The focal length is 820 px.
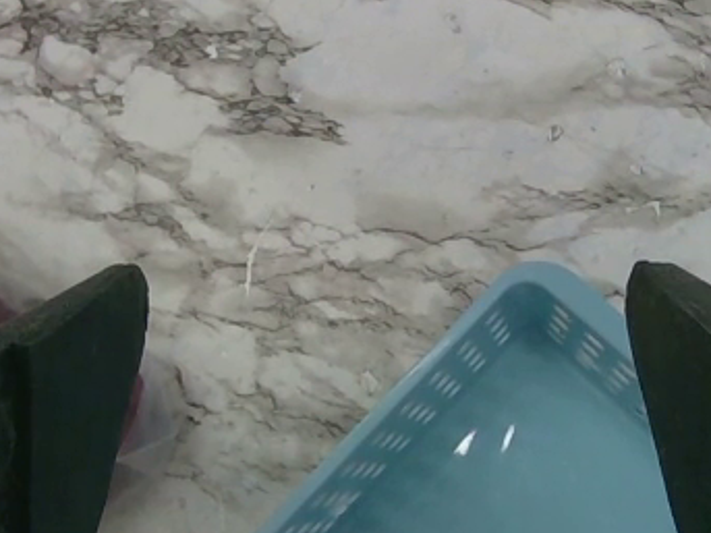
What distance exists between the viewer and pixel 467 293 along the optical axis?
0.372 m

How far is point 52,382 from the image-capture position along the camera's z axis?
0.115 meters

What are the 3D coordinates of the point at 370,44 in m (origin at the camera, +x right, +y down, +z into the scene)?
(0.007, -0.113, 0.409)

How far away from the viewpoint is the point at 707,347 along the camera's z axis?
4.24 inches

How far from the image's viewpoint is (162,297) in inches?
15.87

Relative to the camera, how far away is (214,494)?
0.378 m

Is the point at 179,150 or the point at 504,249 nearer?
the point at 504,249

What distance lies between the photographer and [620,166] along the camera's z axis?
36.9 centimetres

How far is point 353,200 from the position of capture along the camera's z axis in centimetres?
39.3

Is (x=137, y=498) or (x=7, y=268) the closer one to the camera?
(x=137, y=498)

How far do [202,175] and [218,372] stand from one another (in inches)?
3.85

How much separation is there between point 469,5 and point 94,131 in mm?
205

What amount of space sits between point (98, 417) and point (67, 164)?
32.7cm

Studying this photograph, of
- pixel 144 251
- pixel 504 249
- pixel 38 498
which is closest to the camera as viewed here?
pixel 38 498

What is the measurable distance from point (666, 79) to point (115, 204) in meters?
0.279

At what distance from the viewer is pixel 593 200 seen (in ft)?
1.209

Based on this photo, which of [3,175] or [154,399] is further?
[3,175]

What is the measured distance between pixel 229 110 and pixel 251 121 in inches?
0.55

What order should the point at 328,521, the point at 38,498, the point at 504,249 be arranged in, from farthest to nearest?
the point at 504,249 > the point at 328,521 > the point at 38,498

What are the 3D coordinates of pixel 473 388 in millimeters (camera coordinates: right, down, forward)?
(51, 52, 355)

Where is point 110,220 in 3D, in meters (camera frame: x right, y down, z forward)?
(-0.122, -0.024, 0.418)

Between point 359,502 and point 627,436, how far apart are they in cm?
11.5

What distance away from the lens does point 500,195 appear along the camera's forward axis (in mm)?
378
